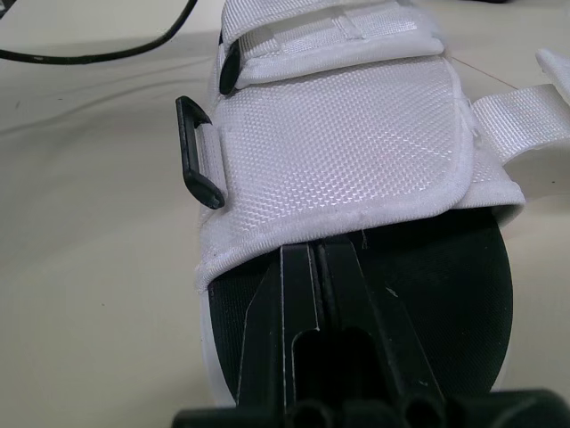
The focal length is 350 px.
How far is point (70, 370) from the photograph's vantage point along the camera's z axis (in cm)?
8.8

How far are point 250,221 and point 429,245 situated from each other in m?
0.054

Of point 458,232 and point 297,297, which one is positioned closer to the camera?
point 297,297

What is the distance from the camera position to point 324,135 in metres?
0.104

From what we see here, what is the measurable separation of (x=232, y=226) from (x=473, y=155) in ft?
0.218

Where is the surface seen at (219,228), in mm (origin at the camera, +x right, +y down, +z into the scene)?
(-18, 3, 98)

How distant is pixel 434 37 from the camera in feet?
0.369

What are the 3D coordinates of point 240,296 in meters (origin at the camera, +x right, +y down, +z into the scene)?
(-0.013, 0.022, 0.097)

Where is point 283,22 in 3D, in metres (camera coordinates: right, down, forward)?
(-0.001, -0.061, 0.109)

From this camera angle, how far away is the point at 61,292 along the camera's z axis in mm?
105

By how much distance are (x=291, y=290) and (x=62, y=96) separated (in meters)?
0.195

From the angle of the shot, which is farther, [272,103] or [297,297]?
[272,103]

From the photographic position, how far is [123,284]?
0.107 metres

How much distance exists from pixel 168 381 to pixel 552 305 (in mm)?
111

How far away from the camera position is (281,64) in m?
0.109

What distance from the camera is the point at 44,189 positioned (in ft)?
0.455

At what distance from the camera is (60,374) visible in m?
0.087

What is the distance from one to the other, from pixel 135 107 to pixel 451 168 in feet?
0.541

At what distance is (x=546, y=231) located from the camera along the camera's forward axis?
0.415 feet

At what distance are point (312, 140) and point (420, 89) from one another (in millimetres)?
39
